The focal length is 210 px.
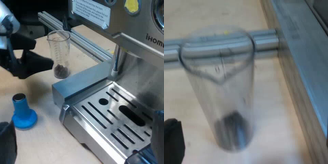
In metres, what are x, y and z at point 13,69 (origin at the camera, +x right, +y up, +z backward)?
(-0.119, 0.022, -0.361)

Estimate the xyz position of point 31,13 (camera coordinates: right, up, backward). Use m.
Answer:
(-0.338, 0.462, -1.414)

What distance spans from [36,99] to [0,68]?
166mm

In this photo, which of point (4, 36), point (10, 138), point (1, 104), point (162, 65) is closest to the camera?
point (10, 138)

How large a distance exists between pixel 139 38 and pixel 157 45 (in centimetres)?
2.1

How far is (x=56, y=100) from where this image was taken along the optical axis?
1.517 ft

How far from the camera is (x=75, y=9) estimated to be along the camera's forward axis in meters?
0.267

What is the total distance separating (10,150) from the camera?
0.320ft

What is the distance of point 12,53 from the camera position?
370 millimetres

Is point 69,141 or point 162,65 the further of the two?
point 69,141

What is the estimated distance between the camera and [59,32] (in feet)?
1.651

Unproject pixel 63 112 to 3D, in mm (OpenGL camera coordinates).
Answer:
(-36, -58, -400)

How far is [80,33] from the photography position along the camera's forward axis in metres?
0.727

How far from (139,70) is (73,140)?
0.592 feet

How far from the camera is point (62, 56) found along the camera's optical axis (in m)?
0.496

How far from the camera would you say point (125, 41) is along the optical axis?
22.1 centimetres

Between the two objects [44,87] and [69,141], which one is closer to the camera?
[69,141]

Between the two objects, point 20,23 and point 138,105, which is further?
point 20,23

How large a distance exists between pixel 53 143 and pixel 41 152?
0.091 feet

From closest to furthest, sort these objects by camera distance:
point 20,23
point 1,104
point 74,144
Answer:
1. point 74,144
2. point 1,104
3. point 20,23

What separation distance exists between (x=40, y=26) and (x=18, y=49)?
2043 mm

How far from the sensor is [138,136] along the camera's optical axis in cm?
34.5

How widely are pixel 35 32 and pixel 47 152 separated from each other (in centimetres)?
207.7
